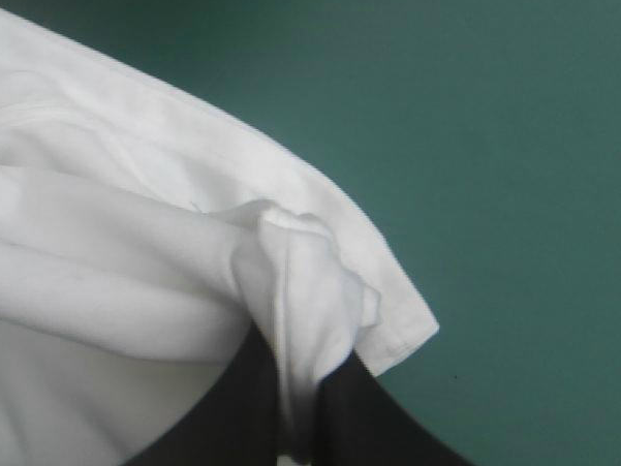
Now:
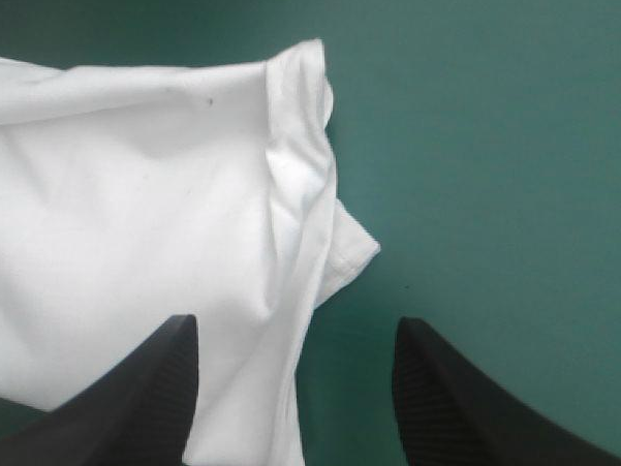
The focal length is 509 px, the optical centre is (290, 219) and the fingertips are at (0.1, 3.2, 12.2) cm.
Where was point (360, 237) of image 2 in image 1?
[422, 316]
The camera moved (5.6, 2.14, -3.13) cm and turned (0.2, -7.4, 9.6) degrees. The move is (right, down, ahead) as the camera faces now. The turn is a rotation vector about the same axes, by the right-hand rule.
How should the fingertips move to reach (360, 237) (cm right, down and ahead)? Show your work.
Match in image 1: (422, 316)
Lens distortion: small
Without the rotation = (422, 316) rotated by (-0.2, 7.4, -9.6) degrees = (510, 292)
Shift in x = 510 - 360 = 150 px
Pixels from centre = 510 - 290 = 220 px
Depth = (focal length * move right - pixels from centre * move ahead) / shift = (509 * 5.6 - 220 * (-3.13)) / 150 = (2850.4 - (-688.6)) / 150 = 3539 / 150 = 23.6 cm
Right of the camera = (x - centre x) * depth / focal length = (360 - 290) * 23.6 / 509 = 3.2 cm
Down from the camera = (y - centre y) * depth / focal length = (237 - 219) * 23.6 / 509 = 0.8 cm
Offset = (right, down, depth) - fingertips = (3.2, 0.8, 23.6) - (0.1, 3.2, 12.2) = (3.1, -2.4, 11.4) cm
Is that point where the fingertips would close? no
